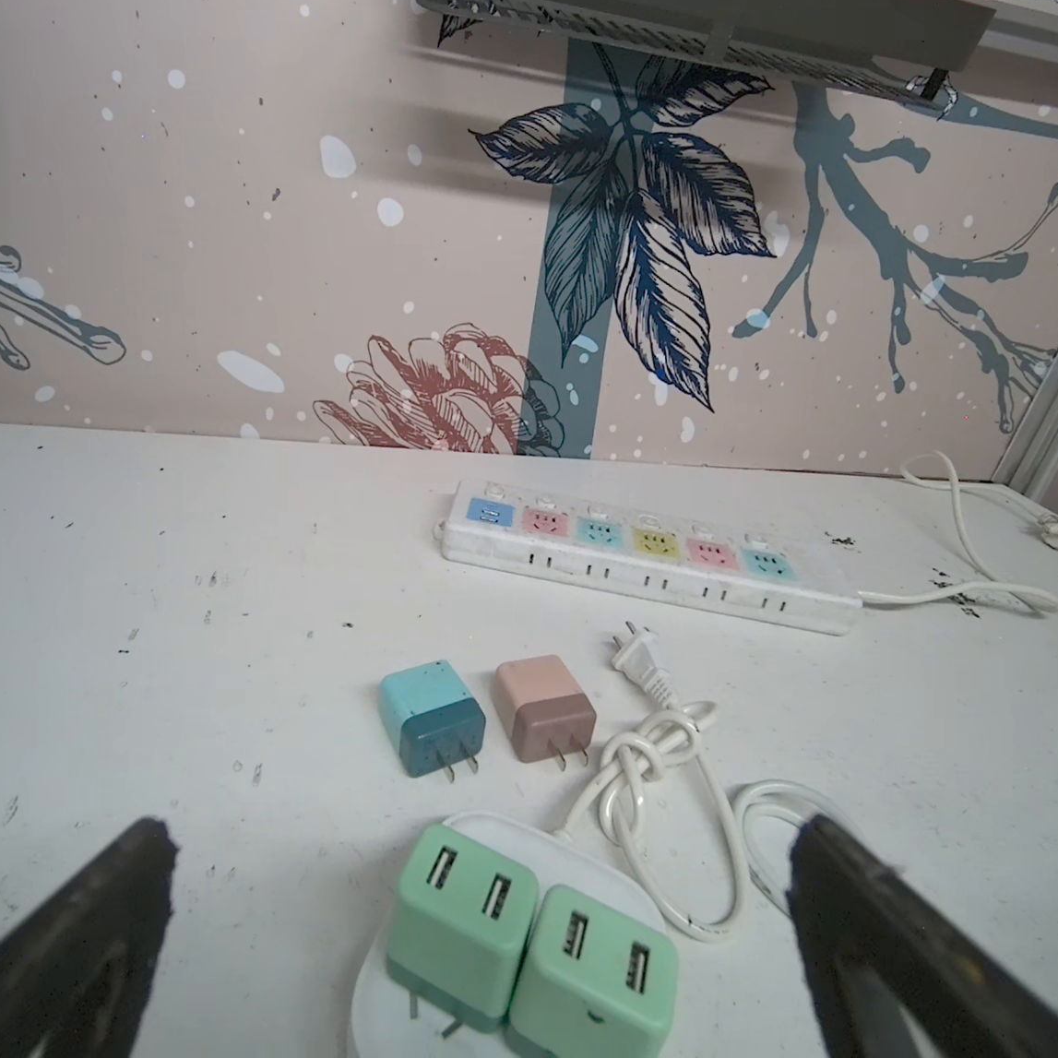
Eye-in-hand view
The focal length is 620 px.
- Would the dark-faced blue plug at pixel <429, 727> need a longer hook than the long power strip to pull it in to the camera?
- no
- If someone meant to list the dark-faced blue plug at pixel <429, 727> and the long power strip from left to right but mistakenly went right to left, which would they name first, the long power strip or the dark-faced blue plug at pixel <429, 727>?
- the long power strip
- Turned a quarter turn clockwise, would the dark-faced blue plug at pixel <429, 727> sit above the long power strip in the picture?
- yes
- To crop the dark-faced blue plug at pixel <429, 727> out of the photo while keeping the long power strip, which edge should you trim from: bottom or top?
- bottom
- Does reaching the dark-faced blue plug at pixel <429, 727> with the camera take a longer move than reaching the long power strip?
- no
